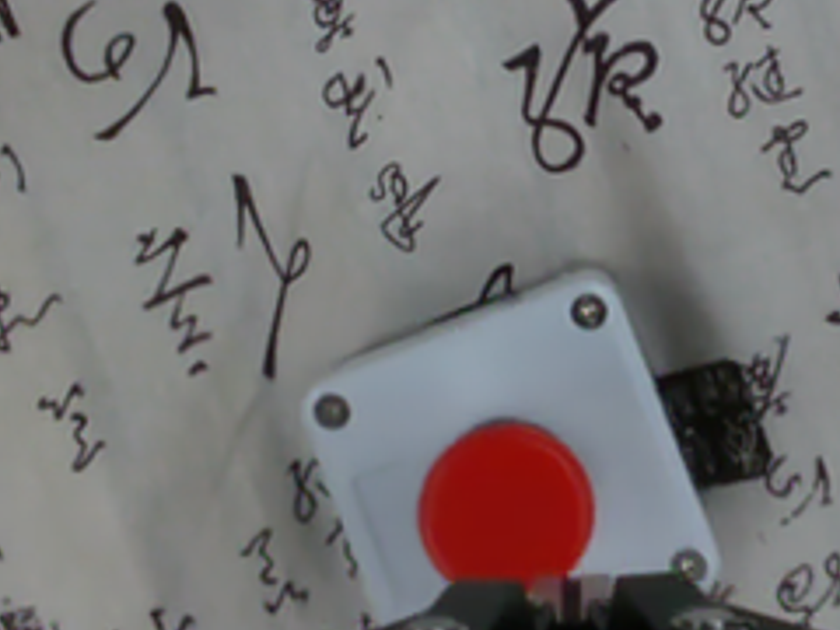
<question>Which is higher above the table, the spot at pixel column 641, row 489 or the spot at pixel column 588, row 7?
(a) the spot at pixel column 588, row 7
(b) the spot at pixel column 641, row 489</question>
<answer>(b) the spot at pixel column 641, row 489</answer>
